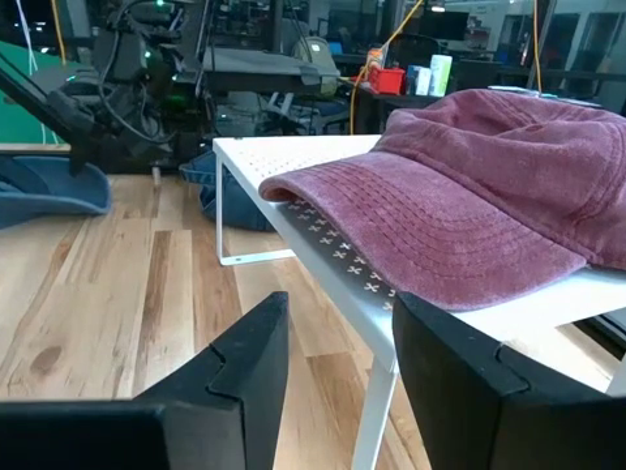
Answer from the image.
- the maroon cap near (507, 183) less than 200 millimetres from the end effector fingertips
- yes
